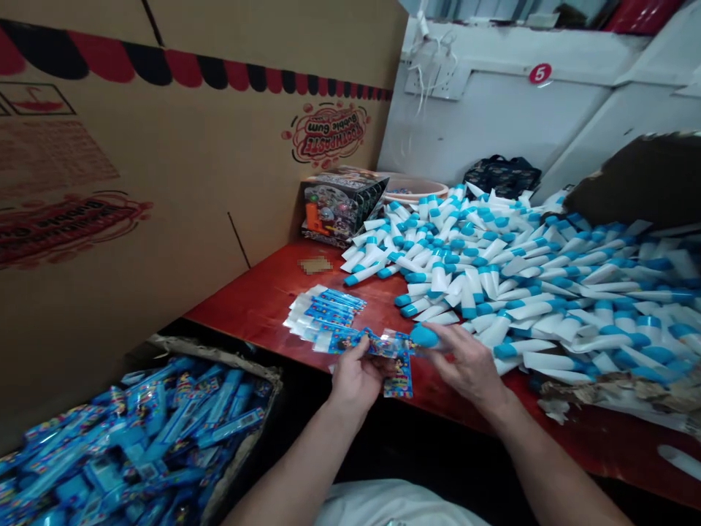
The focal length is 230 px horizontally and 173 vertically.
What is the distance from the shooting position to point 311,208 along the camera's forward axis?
0.589 meters

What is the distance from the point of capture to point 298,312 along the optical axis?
1.491 ft

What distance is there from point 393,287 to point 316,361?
25.3 centimetres

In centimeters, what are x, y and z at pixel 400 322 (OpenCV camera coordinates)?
(9.9, 15.7, 44.7)

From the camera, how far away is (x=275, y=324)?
43.6 centimetres

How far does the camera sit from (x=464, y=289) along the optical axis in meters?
0.457

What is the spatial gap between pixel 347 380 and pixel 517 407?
0.679 ft

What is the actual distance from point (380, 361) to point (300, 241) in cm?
45.7

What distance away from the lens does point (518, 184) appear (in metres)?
0.686

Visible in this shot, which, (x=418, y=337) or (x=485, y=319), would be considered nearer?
(x=418, y=337)

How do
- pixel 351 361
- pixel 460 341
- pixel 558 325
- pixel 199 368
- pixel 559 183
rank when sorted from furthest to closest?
pixel 559 183
pixel 199 368
pixel 558 325
pixel 351 361
pixel 460 341

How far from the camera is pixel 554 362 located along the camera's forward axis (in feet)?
1.094

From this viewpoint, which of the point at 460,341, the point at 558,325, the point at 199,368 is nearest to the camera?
the point at 460,341

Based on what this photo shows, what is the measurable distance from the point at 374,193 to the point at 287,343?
49.4 cm

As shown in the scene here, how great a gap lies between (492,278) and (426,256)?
6.64 inches

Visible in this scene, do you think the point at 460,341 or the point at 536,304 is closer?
the point at 460,341

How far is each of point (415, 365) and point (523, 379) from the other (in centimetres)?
18.6

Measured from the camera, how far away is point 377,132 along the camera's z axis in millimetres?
796

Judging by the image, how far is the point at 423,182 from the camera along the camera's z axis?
0.882 meters

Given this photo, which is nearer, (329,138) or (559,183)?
(329,138)

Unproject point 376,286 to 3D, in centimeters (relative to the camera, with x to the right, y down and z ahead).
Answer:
(6.1, 7.2, 53.0)

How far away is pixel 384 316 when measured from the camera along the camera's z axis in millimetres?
465

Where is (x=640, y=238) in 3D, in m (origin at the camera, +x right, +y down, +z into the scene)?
(0.710, -0.081, 0.490)
